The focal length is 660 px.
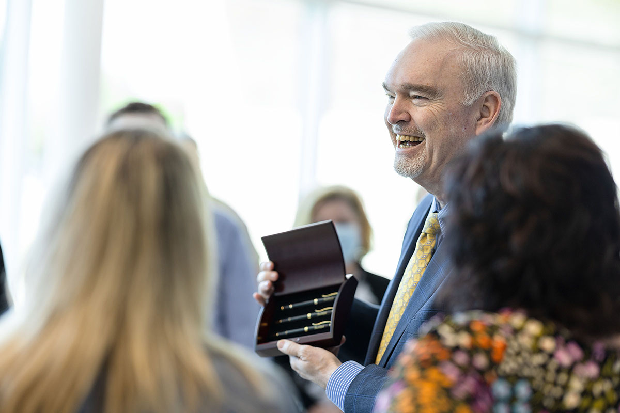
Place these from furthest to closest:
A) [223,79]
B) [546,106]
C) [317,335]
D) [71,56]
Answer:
1. [546,106]
2. [223,79]
3. [71,56]
4. [317,335]

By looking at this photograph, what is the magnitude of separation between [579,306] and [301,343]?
3.00ft

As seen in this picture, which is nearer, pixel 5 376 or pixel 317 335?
pixel 5 376

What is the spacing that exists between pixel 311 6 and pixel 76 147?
96.1 inches

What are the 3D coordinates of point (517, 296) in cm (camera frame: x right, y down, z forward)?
(35, 15, 110)

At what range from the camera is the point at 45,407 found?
975mm

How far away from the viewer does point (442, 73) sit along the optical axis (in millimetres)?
2018

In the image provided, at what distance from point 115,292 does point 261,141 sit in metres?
4.60

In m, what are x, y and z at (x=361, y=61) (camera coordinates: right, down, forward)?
(0.46, -1.29, 5.83)

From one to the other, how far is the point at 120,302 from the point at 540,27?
6.21 m

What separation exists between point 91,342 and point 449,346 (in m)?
0.55

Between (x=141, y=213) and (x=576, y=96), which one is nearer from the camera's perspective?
(x=141, y=213)

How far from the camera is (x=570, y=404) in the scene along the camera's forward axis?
104 centimetres

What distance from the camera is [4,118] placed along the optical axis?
458 cm

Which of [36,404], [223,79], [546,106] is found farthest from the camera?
[546,106]

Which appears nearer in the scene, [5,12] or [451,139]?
[451,139]

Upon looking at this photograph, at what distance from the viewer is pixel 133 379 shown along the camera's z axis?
1.00 m

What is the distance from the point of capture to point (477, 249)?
113 cm

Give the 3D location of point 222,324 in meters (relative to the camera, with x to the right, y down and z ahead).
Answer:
(-0.35, 0.47, 2.61)

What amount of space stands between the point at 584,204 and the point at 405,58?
1095 millimetres

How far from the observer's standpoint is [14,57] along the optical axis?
4535 millimetres

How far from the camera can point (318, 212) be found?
3.82 meters

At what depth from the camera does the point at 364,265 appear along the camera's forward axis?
19.6 ft
